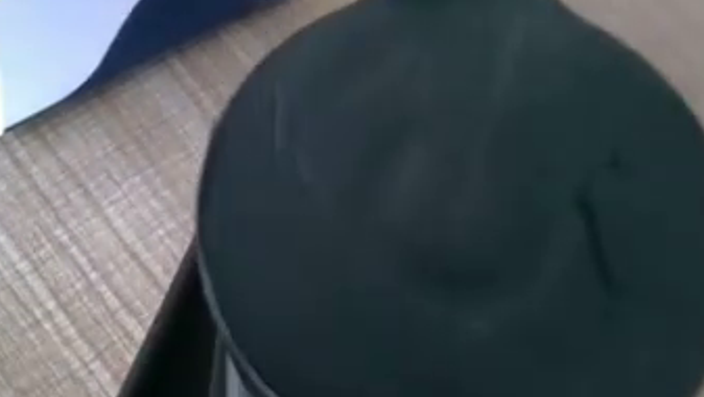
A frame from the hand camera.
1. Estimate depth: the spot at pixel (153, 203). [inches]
Roughly 6.9 inches from the viewpoint.
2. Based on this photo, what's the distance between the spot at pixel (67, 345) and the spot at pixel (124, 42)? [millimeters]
They're about 77 millimeters apart.
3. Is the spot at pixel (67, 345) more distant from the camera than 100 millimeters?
Yes
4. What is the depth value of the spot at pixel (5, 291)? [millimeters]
Depth: 154 millimeters.
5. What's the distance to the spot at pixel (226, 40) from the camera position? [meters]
0.205 meters from the camera.
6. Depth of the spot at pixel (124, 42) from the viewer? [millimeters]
I'd say 173 millimeters.
